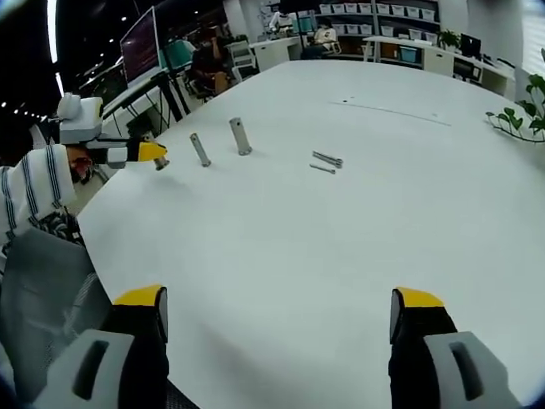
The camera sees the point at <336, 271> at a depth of 7.5 inches.
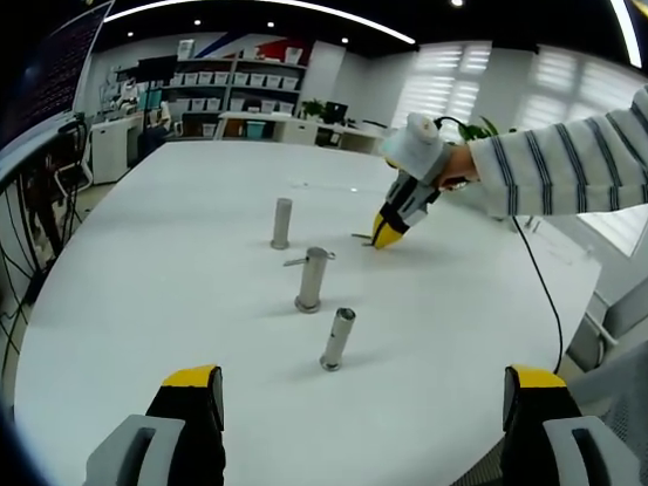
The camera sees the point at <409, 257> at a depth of 15.0 inches.
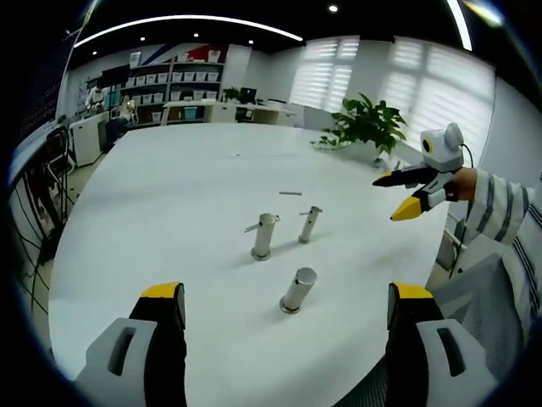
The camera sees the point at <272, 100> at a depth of 134.7 inches.
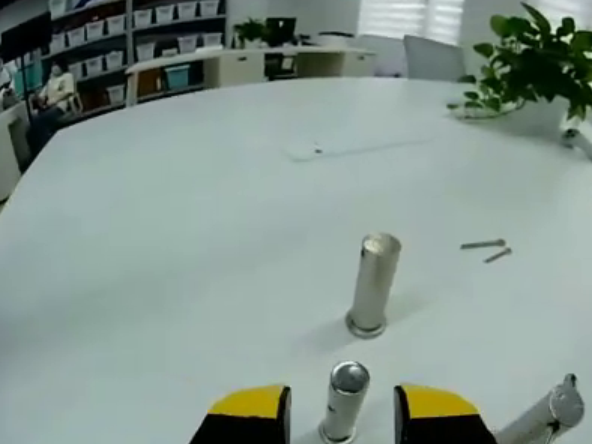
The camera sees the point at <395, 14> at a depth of 116.5 inches.
